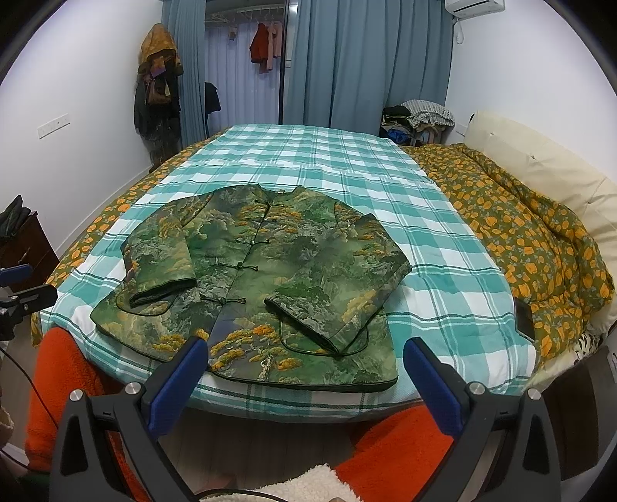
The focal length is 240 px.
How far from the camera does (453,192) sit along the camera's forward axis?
92.1 cm

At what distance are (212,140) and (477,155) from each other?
1.73 m

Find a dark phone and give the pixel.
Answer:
[524, 318]

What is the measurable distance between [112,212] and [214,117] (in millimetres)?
3016

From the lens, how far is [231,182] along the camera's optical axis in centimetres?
83.0

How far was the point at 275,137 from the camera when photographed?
1366 millimetres

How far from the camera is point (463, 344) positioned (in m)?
0.38

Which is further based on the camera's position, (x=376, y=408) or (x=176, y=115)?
(x=176, y=115)

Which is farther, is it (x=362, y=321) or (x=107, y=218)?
(x=107, y=218)

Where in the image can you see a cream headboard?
[540,162]

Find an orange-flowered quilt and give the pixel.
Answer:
[532,239]

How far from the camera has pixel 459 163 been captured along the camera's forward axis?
3.549 feet

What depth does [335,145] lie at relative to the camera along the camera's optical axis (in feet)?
4.33

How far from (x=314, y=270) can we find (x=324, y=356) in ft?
0.51

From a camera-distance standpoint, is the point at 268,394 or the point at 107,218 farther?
the point at 107,218

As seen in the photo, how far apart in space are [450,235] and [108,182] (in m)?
2.91

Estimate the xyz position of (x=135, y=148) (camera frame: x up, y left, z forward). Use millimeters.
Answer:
(1359, 1963, 1978)

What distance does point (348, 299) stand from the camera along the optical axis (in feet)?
1.24

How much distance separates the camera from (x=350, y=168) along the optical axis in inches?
40.80

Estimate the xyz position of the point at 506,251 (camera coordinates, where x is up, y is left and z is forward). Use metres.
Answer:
(0.052, -0.687, 0.594)
